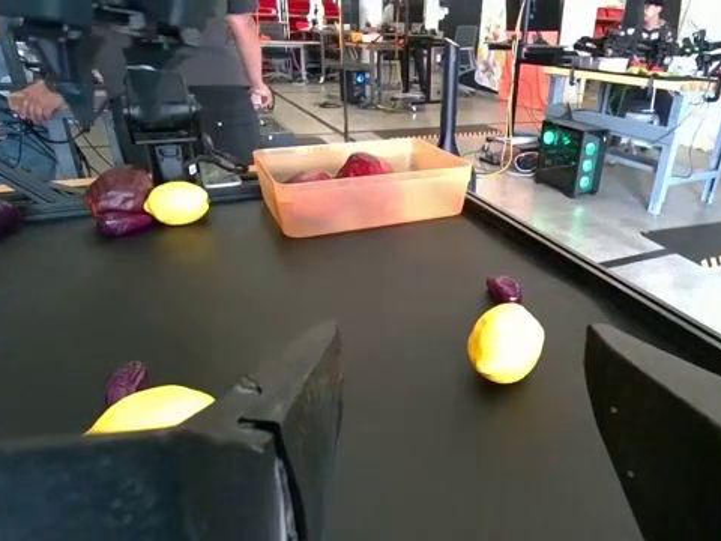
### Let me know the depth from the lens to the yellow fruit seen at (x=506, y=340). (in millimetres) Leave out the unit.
336

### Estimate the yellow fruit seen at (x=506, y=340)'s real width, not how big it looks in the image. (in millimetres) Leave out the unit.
56

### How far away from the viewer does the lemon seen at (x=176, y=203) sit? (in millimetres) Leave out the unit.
592

